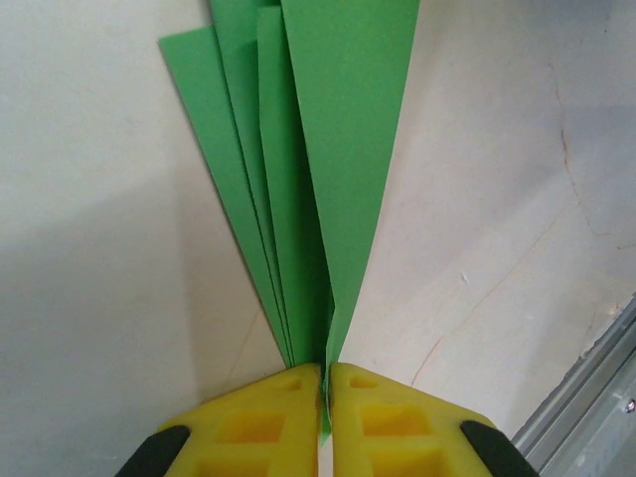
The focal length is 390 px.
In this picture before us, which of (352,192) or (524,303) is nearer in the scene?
(352,192)

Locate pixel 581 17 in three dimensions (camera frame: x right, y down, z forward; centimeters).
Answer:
(7.9, -6.6, 11.7)

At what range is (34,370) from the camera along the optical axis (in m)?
0.060

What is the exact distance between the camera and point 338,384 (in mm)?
78

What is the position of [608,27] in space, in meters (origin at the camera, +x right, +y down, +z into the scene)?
(0.095, -0.069, 0.126)

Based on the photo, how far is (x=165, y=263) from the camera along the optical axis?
6.7cm

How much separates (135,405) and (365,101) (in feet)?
0.233

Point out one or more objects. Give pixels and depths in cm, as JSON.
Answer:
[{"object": "green paper", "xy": [318, 149], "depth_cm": 7.2}]

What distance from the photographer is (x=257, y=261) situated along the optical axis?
7.5 centimetres

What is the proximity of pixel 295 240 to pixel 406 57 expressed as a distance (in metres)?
0.043

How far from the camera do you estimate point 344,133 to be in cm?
7.4

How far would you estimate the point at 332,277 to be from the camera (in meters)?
0.084

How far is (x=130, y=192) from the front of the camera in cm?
6.1

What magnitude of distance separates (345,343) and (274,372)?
0.064 feet

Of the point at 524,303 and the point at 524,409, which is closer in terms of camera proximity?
the point at 524,303

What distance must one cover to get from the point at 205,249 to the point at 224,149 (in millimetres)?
18

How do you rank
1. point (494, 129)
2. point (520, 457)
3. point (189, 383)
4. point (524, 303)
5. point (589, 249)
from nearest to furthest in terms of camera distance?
point (520, 457)
point (189, 383)
point (494, 129)
point (524, 303)
point (589, 249)

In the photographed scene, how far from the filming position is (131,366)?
0.069m
